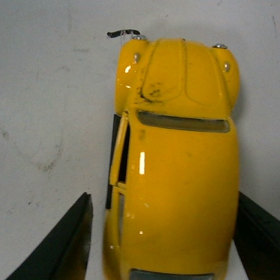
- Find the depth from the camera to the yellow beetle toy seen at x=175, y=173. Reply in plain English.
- The distance from the camera to the yellow beetle toy seen at x=175, y=173 is 0.079 metres.
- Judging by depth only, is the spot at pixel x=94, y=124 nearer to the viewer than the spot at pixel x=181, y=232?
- No.
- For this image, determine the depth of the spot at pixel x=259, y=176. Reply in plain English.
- The spot at pixel x=259, y=176 sits 0.126 metres from the camera.
